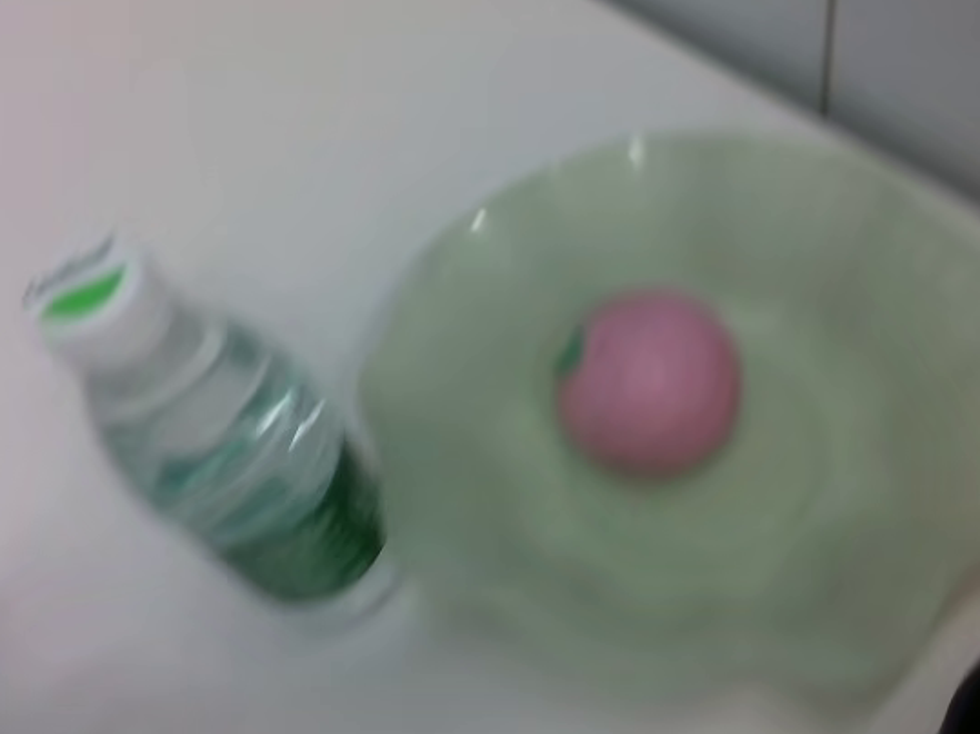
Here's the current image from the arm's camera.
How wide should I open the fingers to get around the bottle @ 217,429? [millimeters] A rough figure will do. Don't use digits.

fifty-four millimetres

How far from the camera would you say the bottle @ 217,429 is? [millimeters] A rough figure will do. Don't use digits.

two hundred ninety-one millimetres

